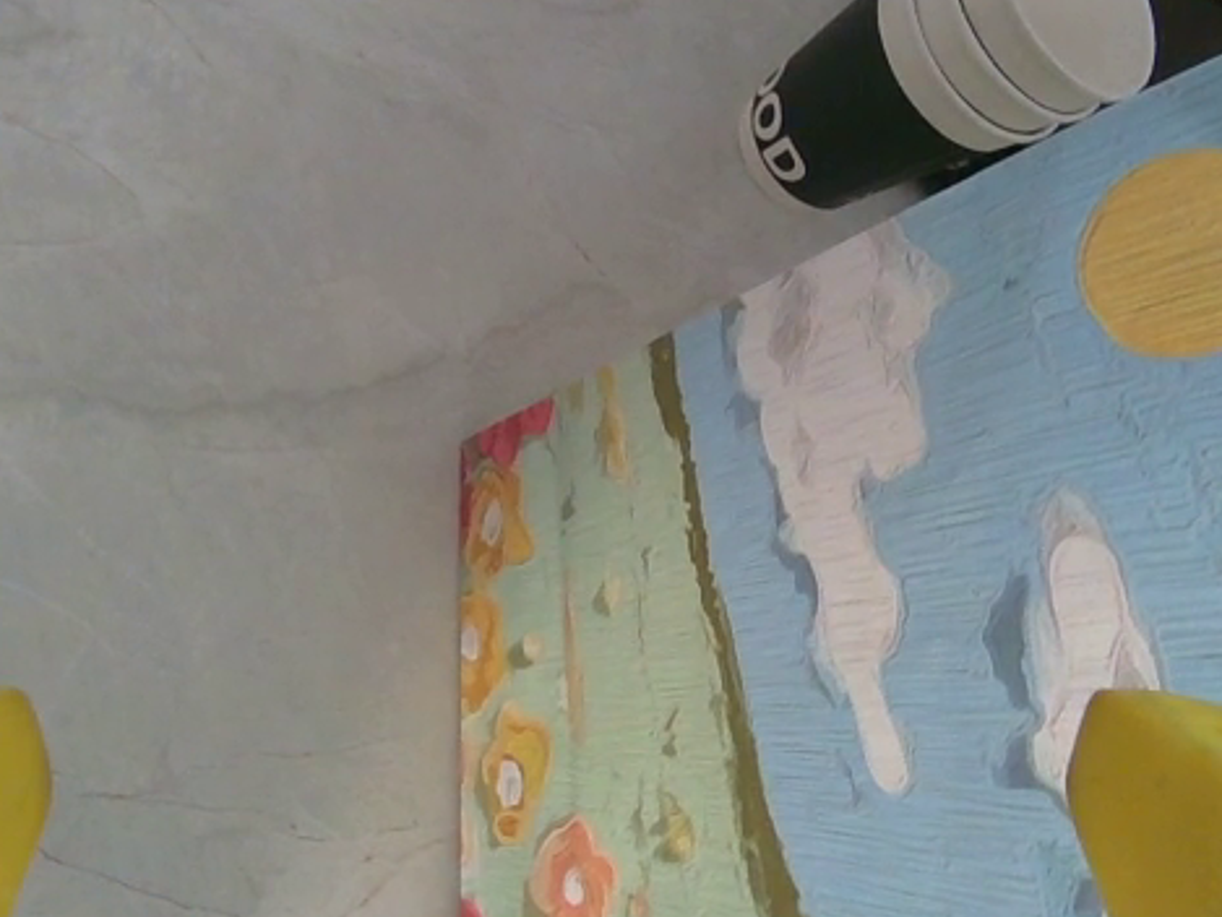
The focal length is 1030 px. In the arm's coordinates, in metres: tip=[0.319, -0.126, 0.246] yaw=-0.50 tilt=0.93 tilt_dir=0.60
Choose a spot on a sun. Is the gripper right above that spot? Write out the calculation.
Sun: pixel (1199, 240)
Spot straight below the gripper: (123, 737)
Error right in the image ≈ 0.097 m
Error up in the image ≈ 0.067 m
Image right, in the arm's axes = (cos(yaw), sin(yaw)) = (cos(-0.50), sin(-0.50)) = (0.878, -0.479)
Image up, in the arm's axes = (-sin(yaw), cos(yaw)) = (0.479, 0.878)
Move = error right * image right + error up * image up = 0.097 * (0.878, -0.479) + 0.067 * (0.479, 0.878) = (0.117, 0.012) m
New position = tip + move = (0.319, -0.126) + (0.117, 0.012) = (0.436, -0.114) m
Distance to move = sqrt(0.117^2 + 0.012^2) = 0.118 m
Lined up (within 0.02 m)? 0.118 >= 0.02, so no
